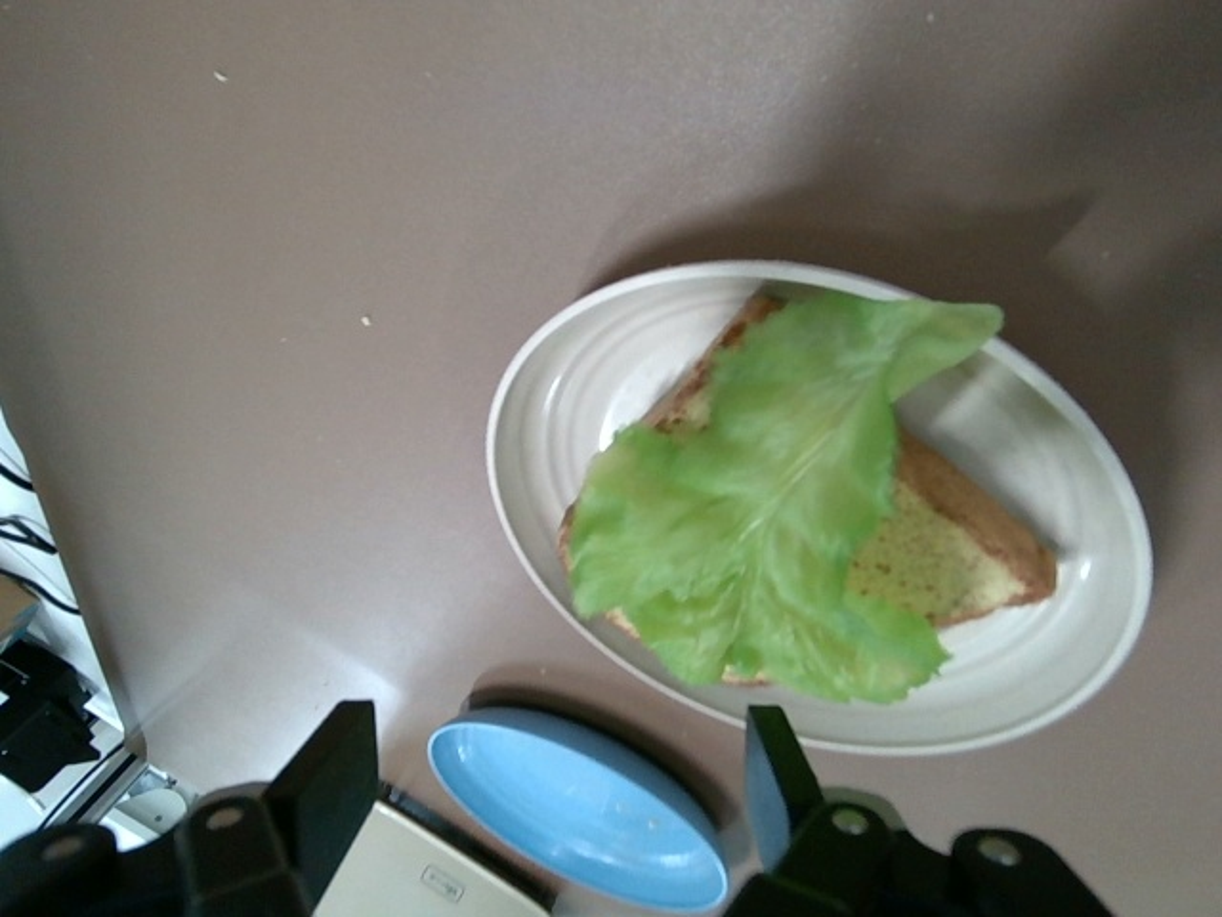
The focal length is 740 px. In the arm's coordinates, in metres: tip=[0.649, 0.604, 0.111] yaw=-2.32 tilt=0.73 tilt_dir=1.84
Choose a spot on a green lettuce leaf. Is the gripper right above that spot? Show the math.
Green lettuce leaf: at (718, 533)
Where the gripper would land: (649, 576)
Offset right in the picture ~ 0.015 m
Offset up in the picture ~ 0.012 m
Picture right, in the arm's axes = (cos(yaw), sin(yaw)) = (cos(-2.32), sin(-2.32)) = (-0.681, -0.732)
Picture up, in the arm's axes = (-sin(yaw), cos(yaw)) = (0.732, -0.681)
Move = offset right * picture right + offset up * picture up = 0.015 * (-0.681, -0.732) + 0.012 * (0.732, -0.681) = (-0.001, -0.019) m
New position = tip + move = (0.649, 0.604) + (-0.001, -0.019) = (0.648, 0.585) m
Length of the move = sqrt((-0.001)**2 + (-0.019)**2) = 0.019 m
Lined up (within 0.02 m)? 0.019 < 0.02, so yes
